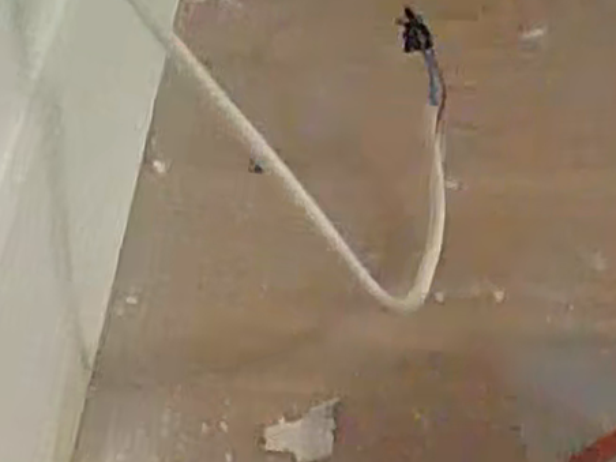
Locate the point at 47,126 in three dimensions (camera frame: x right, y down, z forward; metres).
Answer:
(-0.146, -0.059, 0.580)

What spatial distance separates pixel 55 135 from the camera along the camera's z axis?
58.4cm

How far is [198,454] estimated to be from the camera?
618mm

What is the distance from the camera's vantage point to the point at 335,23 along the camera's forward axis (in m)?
0.947

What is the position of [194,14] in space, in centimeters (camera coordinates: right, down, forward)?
(-9.5, -18.2, 86.5)

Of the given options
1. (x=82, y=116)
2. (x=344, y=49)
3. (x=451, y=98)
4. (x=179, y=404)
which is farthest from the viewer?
(x=344, y=49)

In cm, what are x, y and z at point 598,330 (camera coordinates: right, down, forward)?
(19.6, 6.7, 68.4)

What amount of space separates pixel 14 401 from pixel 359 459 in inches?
8.18

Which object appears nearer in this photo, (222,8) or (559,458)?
(559,458)

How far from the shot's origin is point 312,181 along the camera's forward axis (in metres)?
0.877

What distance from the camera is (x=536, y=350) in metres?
0.671

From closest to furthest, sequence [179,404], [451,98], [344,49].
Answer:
[179,404]
[451,98]
[344,49]

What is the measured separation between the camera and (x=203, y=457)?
0.617 m

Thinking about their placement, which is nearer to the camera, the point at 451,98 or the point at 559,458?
the point at 559,458

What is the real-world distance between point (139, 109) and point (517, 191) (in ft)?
1.161

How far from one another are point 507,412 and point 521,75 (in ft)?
1.029

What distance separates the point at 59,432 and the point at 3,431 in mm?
32

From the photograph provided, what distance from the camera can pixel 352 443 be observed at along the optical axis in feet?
2.056

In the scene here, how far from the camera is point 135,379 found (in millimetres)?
638

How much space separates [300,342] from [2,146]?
0.217 m

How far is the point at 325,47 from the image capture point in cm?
94.6

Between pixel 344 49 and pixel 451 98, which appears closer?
pixel 451 98

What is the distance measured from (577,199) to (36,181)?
42.8 cm
